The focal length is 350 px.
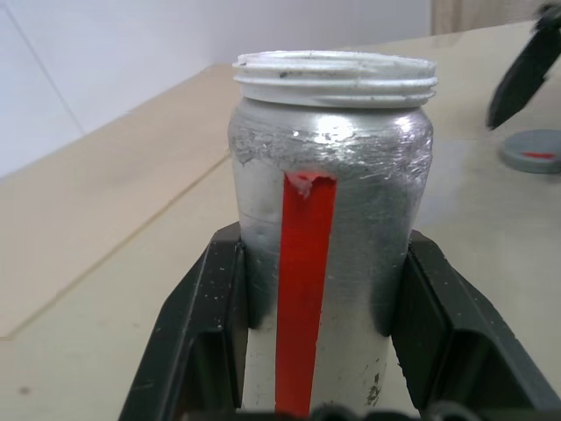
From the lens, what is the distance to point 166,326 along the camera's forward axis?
0.061 metres

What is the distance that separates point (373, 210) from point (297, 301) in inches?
0.93

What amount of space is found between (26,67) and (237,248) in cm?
68.7

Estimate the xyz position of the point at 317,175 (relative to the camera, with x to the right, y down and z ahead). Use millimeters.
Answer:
(7, -6, 61)

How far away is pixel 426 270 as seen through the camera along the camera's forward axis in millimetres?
70

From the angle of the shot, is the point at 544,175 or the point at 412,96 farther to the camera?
the point at 544,175

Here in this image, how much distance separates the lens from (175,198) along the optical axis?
0.336 metres

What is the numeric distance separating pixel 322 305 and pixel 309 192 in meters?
0.024

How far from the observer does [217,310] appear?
0.198 feet

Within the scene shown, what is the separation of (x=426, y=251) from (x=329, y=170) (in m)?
0.032

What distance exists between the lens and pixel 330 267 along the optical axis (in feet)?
0.219

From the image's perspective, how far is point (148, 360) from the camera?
0.058 meters

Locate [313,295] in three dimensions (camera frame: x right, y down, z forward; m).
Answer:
(0.006, 0.017, 0.069)

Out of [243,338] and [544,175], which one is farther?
[544,175]

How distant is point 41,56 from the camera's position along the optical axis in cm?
58.0

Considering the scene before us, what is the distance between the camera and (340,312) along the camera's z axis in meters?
0.071

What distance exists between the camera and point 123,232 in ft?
1.015

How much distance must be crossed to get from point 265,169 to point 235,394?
0.141 ft

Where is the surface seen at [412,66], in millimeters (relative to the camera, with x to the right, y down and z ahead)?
(24, -26, 61)

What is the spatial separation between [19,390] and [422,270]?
0.761 feet

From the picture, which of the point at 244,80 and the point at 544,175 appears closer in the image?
the point at 244,80
